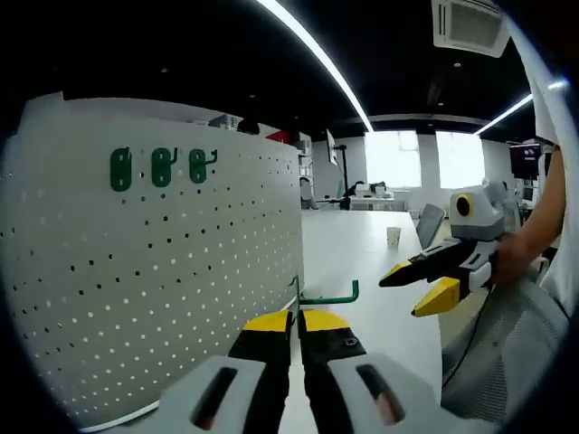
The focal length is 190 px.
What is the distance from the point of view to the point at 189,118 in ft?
7.922

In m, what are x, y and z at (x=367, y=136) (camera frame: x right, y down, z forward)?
(2.273, -2.550, 5.057)

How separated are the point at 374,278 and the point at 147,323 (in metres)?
0.565

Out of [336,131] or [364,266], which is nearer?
[364,266]

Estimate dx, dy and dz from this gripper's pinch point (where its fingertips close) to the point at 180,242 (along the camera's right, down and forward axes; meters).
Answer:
(-0.133, -0.024, 0.079)

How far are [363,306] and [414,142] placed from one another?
596.2cm

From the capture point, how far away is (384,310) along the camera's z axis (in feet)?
1.211

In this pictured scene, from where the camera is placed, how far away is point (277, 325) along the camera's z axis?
8.5 centimetres

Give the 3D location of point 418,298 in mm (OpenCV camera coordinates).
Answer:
(321, 199, 381)

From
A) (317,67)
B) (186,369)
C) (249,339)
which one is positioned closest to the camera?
(249,339)

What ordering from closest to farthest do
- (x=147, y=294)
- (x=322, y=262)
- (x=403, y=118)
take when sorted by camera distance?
(x=147, y=294) < (x=322, y=262) < (x=403, y=118)

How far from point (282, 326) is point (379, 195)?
3996mm

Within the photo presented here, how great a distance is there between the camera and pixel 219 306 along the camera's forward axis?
0.255 metres

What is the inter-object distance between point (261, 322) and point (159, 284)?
16.5 centimetres

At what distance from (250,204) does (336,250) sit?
0.578 metres

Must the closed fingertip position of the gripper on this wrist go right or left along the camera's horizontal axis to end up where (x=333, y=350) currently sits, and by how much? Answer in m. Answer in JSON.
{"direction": "right", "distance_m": 0.018}

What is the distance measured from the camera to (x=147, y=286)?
0.161 meters

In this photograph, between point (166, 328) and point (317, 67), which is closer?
point (166, 328)

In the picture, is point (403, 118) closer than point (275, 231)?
No

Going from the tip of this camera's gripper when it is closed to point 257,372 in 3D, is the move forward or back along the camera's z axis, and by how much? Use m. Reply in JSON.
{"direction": "back", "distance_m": 0.076}

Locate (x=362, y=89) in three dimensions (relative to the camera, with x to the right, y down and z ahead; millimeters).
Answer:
(1381, -2598, 2940)

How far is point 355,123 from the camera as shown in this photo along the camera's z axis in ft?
15.317

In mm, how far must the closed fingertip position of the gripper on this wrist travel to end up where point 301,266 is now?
364

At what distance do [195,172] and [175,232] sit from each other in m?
0.080

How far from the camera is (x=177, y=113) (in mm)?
2215

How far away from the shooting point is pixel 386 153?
16.098 feet

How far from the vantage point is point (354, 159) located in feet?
17.276
